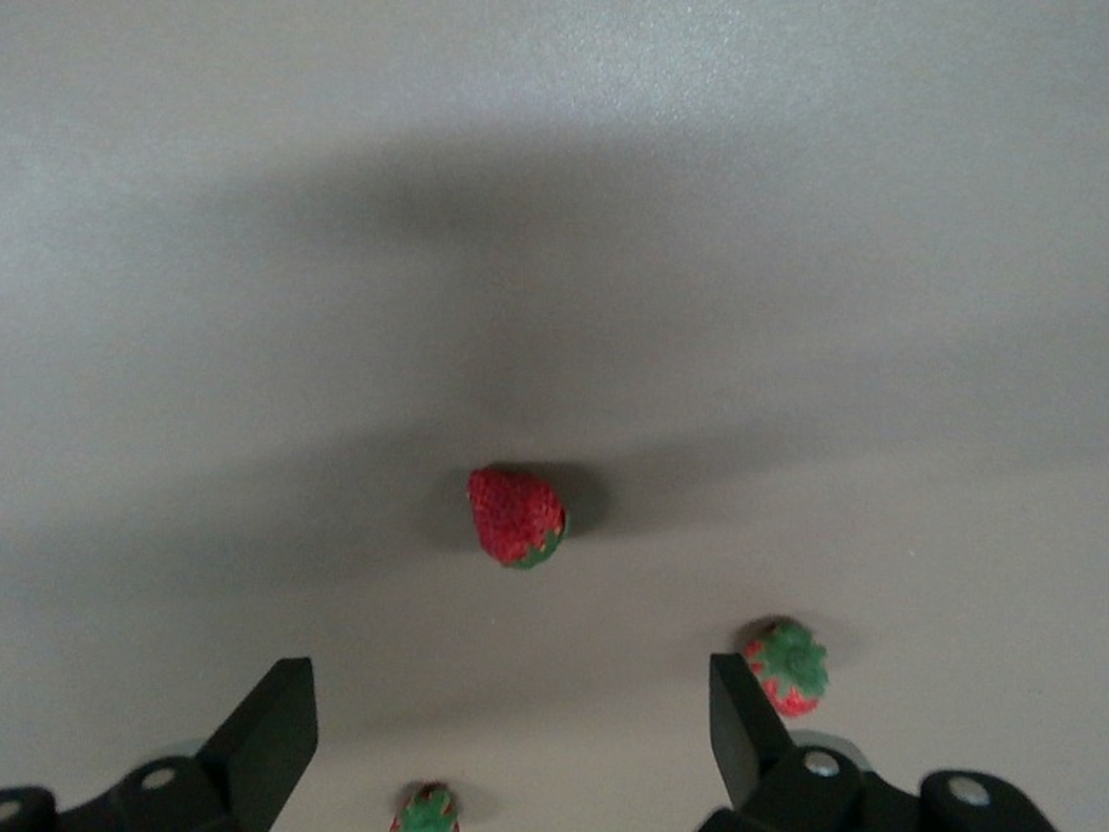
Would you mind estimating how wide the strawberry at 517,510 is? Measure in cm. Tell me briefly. 3.2cm or so.
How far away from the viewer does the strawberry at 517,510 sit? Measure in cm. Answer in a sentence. That's 23.5cm.
